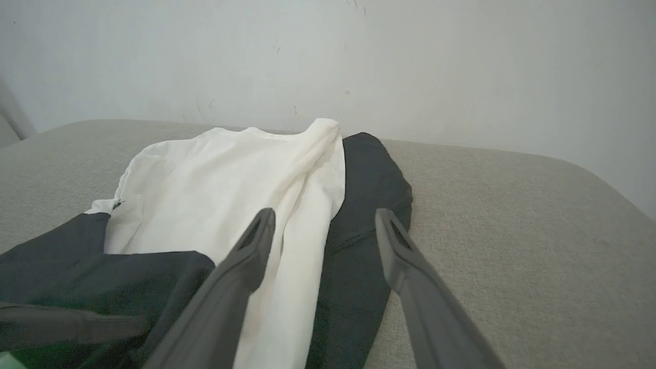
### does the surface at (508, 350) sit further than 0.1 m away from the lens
Yes

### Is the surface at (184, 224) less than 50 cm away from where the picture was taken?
Yes

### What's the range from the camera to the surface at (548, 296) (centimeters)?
18.9 cm

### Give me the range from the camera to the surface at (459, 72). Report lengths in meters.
0.496 m

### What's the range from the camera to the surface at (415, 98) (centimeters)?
54.2 cm

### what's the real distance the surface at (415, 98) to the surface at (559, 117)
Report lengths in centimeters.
29.5 cm

